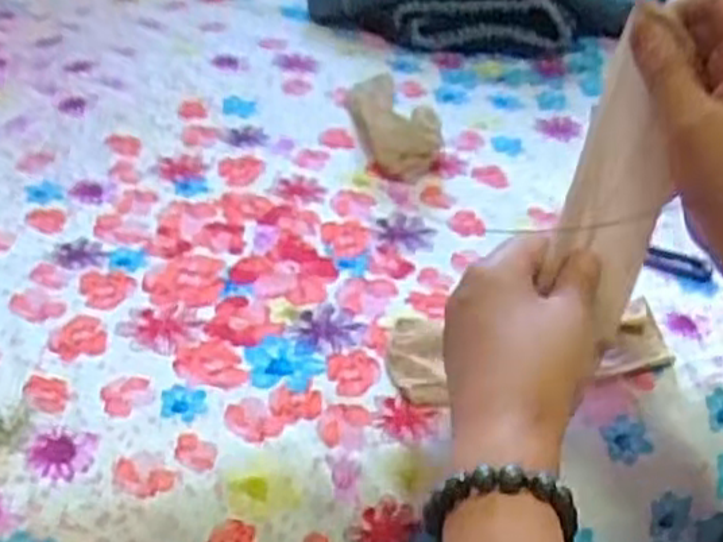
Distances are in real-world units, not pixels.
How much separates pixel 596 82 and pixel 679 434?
1.231ft

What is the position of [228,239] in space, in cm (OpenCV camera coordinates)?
(-9.0, -2.1, 63.2)

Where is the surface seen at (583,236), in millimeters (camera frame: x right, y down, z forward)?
(109, -17, 452)

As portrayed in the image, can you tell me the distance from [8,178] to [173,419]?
258 mm

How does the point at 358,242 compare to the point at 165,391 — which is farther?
the point at 358,242

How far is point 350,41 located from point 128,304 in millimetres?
368

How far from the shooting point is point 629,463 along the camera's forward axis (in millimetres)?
554

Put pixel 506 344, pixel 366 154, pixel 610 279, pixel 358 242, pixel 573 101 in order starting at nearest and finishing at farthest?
pixel 506 344, pixel 610 279, pixel 358 242, pixel 366 154, pixel 573 101

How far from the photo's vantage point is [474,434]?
1.262ft

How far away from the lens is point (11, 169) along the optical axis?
680 mm

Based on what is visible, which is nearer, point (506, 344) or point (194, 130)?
point (506, 344)

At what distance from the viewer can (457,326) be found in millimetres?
426

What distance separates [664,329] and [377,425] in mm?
208

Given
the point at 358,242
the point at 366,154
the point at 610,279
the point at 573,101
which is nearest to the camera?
the point at 610,279

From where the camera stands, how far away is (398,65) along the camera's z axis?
32.23 inches

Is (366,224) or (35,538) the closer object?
(35,538)

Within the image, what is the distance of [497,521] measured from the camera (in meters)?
0.344

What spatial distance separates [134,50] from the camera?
2.667 feet

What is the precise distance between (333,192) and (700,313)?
0.270m

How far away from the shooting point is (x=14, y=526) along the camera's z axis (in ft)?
1.548

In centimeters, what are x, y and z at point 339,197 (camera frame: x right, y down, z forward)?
(-1.6, -5.3, 67.5)

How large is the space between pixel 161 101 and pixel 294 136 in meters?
0.113

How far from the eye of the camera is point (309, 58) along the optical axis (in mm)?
801
